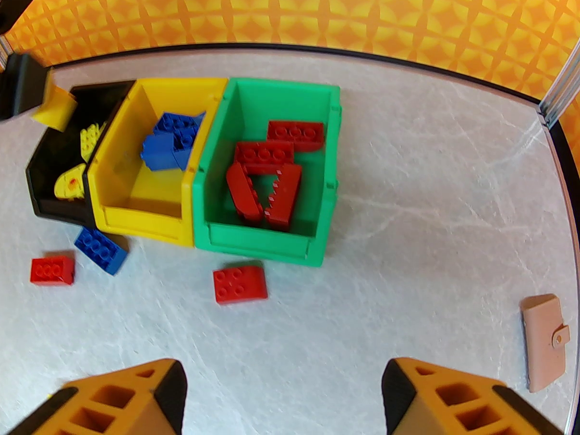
<question>For someone behind the camera facing the same way, is the blue brick at (101,250) on their left-hand side? Format: JSON</question>
<answer>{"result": "yes"}</answer>
<question>In image pixel coordinates, with x growing rightward, does the blue brick at (101,250) have a larger x value than the red brick at (240,284)? Format: JSON</question>
<answer>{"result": "no"}</answer>
